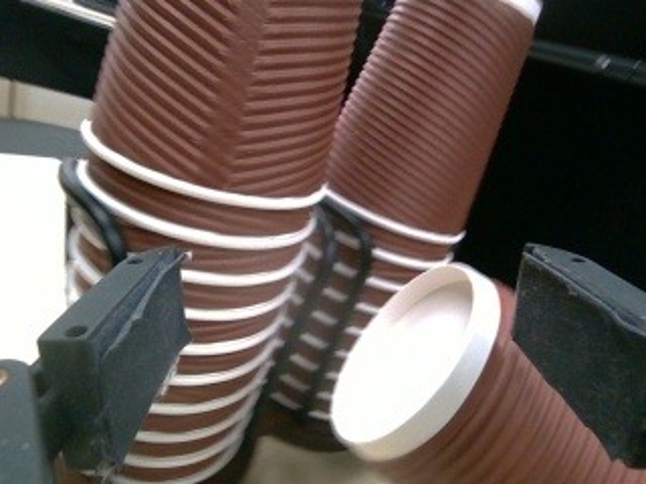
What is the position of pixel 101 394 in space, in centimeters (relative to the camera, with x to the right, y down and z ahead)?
(-3.2, 2.2, 6.2)

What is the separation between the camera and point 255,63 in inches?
4.77

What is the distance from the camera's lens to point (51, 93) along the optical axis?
1.364 m

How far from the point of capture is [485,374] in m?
0.105

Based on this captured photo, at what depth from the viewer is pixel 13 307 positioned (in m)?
0.255

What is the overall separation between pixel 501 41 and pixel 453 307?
13.3 cm

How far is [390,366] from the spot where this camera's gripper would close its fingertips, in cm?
4.6

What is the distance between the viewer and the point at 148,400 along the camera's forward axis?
78mm

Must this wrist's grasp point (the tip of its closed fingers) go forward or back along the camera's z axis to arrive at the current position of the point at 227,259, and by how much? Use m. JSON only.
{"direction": "forward", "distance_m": 0.026}

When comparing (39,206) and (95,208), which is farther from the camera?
(39,206)

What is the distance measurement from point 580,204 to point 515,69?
104.9cm

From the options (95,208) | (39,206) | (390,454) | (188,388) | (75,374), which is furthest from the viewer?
(39,206)

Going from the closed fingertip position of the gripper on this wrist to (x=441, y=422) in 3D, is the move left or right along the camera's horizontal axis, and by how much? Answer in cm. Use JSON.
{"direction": "right", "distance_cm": 2.2}

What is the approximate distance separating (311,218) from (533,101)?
1.178 m

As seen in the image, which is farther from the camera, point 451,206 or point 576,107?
point 576,107

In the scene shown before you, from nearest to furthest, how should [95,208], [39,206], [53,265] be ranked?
[95,208]
[53,265]
[39,206]

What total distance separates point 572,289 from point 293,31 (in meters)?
0.097

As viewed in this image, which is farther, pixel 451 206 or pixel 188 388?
pixel 451 206

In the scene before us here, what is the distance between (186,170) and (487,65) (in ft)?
0.476

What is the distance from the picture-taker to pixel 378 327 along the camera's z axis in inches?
6.21

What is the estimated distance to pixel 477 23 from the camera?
0.626ft

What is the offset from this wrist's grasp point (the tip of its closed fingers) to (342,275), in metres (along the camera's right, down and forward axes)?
(0.004, 0.008, 0.098)

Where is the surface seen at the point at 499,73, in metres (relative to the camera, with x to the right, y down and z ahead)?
(0.080, -0.077, 0.201)

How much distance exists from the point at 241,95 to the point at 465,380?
9.4cm

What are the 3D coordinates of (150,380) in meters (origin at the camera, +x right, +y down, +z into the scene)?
(-0.031, 0.025, 0.078)

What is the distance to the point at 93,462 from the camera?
0.066m

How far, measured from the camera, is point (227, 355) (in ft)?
0.526
